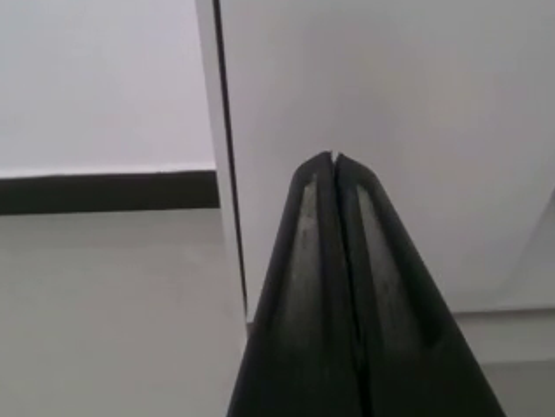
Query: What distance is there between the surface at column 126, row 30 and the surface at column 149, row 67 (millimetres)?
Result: Approximately 41mm
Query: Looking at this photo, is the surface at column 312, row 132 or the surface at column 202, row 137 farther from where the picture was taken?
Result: The surface at column 202, row 137
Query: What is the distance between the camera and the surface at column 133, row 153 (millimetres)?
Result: Approximately 601mm
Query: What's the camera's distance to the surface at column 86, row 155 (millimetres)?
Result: Approximately 600mm
